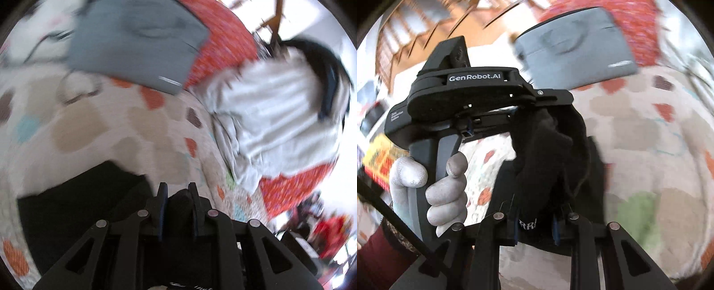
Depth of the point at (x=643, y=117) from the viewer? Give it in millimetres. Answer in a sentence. From where the picture was taken, the point at (x=643, y=117) is about 208 mm away.
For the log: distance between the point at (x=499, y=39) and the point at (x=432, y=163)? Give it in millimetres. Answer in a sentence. distance from the point at (x=499, y=39) to the point at (x=432, y=163) is roughly 600 mm
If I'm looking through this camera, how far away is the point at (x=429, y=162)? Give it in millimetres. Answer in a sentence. The point at (x=429, y=162) lies at roughly 92 mm from the camera.
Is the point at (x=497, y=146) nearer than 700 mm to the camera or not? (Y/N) Y
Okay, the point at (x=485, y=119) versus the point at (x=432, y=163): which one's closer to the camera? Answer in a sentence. Between the point at (x=432, y=163) and the point at (x=485, y=119), the nearer to the camera turns out to be the point at (x=432, y=163).
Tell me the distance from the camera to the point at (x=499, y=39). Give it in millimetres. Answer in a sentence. The estimated depth of the point at (x=499, y=39) from the camera is 428 mm.
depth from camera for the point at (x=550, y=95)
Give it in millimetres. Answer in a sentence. The z-distance from the camera to the point at (x=550, y=95) is 109 mm.
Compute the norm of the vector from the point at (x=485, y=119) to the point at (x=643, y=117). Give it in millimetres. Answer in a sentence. Between the point at (x=485, y=119) and the point at (x=643, y=117), the distance is 287 mm.
